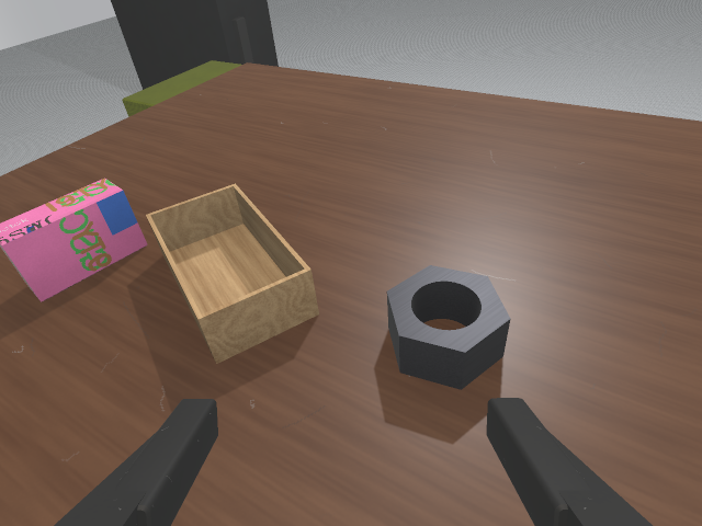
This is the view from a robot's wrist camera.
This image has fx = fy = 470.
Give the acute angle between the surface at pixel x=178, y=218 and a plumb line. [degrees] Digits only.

0

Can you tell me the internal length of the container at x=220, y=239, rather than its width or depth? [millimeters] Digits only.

80

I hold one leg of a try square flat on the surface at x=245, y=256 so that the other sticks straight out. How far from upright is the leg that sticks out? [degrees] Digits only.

0

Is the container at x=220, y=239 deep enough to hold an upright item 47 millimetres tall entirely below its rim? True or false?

False.

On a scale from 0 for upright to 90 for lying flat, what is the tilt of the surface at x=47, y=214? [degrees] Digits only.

90

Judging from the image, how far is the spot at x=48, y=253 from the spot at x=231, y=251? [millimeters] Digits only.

80

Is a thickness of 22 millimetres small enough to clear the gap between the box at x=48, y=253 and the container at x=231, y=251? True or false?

False.

